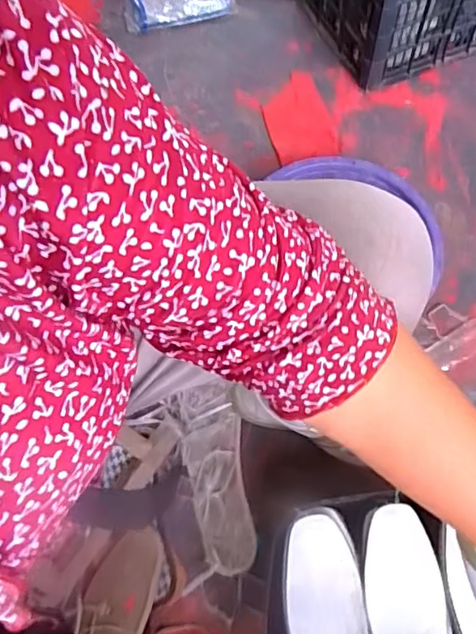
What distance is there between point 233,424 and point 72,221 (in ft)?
2.126

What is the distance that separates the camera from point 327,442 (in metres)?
0.766

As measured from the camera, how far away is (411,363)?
0.322 meters

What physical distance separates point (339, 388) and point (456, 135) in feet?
2.754

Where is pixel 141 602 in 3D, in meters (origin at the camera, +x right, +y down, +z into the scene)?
(-0.112, 0.332, 0.727)

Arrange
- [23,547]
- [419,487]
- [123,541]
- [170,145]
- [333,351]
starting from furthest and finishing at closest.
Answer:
[123,541]
[419,487]
[333,351]
[23,547]
[170,145]

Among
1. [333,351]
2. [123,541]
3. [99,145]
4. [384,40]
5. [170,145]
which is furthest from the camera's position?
[384,40]

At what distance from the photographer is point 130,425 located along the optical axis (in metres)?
0.824

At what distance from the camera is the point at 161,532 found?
0.742 meters

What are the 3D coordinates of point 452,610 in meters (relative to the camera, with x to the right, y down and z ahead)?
(0.201, 0.269, 0.556)

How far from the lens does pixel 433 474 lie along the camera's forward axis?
0.336 m

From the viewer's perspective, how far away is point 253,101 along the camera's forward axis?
101.7 cm

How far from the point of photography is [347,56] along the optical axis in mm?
1041

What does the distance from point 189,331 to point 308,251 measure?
2.97 inches

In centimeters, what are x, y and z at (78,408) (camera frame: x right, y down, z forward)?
(-7.5, 4.2, 27.9)

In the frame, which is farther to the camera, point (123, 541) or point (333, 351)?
point (123, 541)

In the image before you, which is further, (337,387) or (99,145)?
(337,387)

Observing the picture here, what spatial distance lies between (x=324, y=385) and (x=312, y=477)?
1.637 ft

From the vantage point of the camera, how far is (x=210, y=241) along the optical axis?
0.247 metres

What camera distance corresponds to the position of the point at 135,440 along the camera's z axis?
2.646ft

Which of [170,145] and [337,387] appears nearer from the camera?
[170,145]

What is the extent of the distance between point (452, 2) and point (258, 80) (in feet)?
1.287

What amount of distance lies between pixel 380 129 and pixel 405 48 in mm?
170
